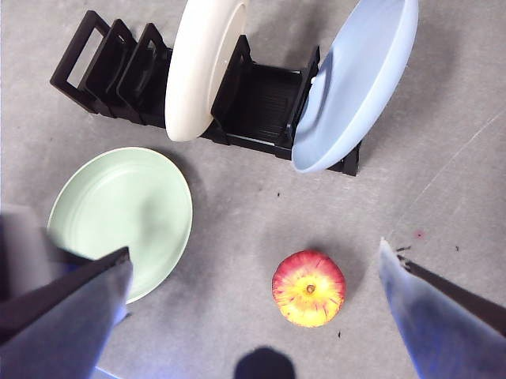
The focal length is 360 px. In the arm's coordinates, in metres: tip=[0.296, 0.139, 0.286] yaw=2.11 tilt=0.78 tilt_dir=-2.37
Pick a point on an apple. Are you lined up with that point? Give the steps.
Apple: pixel (308, 289)
Spot straight below the gripper: (307, 301)
Gap right in the picture ~ 0.002 m
Gap up in the picture ~ 0.011 m
Picture right, in the arm's axes = (cos(yaw), sin(yaw)) = (cos(2.11), sin(2.11)) = (-0.513, 0.858)
Picture up, in the arm's axes = (-sin(yaw), cos(yaw)) = (-0.858, -0.513)
Move = gap right * picture right + gap up * picture up = 0.002 * (-0.513, 0.858) + 0.011 * (-0.858, -0.513) = (-0.010, -0.004) m
Goal = tip + move = (0.296, 0.139) + (-0.010, -0.004) = (0.286, 0.135) m
Length of the move = sqrt((-0.010)**2 + (-0.004)**2) = 0.011 m
Lined up (within 0.02 m)? 0.011 < 0.02, so yes
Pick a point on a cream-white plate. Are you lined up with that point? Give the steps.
Cream-white plate: pixel (202, 67)
Spot straight below the gripper: (307, 301)
Gap right in the picture ~ -0.072 m
Gap up in the picture ~ 0.183 m
Picture right, in the arm's axes = (cos(yaw), sin(yaw)) = (cos(2.11), sin(2.11)) = (-0.513, 0.858)
Picture up, in the arm's axes = (-sin(yaw), cos(yaw)) = (-0.858, -0.513)
Move = gap right * picture right + gap up * picture up = -0.072 * (-0.513, 0.858) + 0.183 * (-0.858, -0.513) = (-0.120, -0.156) m
Goal = tip + move = (0.296, 0.139) + (-0.120, -0.156) = (0.176, -0.017) m
Length of the move = sqrt((-0.120)**2 + (-0.156)**2) = 0.197 m
Lined up (within 0.02 m)? 0.197 >= 0.02, so no
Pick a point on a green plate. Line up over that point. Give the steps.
Green plate: pixel (122, 217)
Spot straight below the gripper: (307, 301)
Gap right in the picture ~ -0.240 m
Gap up in the picture ~ 0.111 m
Picture right, in the arm's axes = (cos(yaw), sin(yaw)) = (cos(2.11), sin(2.11)) = (-0.513, 0.858)
Picture up, in the arm's axes = (-sin(yaw), cos(yaw)) = (-0.858, -0.513)
Move = gap right * picture right + gap up * picture up = -0.240 * (-0.513, 0.858) + 0.111 * (-0.858, -0.513) = (0.028, -0.263) m
Goal = tip + move = (0.296, 0.139) + (0.028, -0.263) = (0.324, -0.124) m
Length of the move = sqrt(0.028**2 + (-0.263)**2) = 0.264 m
Lined up before the move (within 0.02 m)? 0.264 >= 0.02, so no
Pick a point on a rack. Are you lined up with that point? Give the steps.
Rack: pixel (95, 64)
Spot straight below the gripper: (307, 301)
Gap right in the picture ~ -0.261 m
Gap up in the picture ~ 0.297 m
Picture right, in the arm's axes = (cos(yaw), sin(yaw)) = (cos(2.11), sin(2.11)) = (-0.513, 0.858)
Picture up, in the arm's axes = (-sin(yaw), cos(yaw)) = (-0.858, -0.513)
Move = gap right * picture right + gap up * picture up = -0.261 * (-0.513, 0.858) + 0.297 * (-0.858, -0.513) = (-0.121, -0.376) m
Goal = tip + move = (0.296, 0.139) + (-0.121, -0.376) = (0.175, -0.237) m
Length of the move = sqrt((-0.121)**2 + (-0.376)**2) = 0.395 m
Lined up (within 0.02 m)? 0.395 >= 0.02, so no
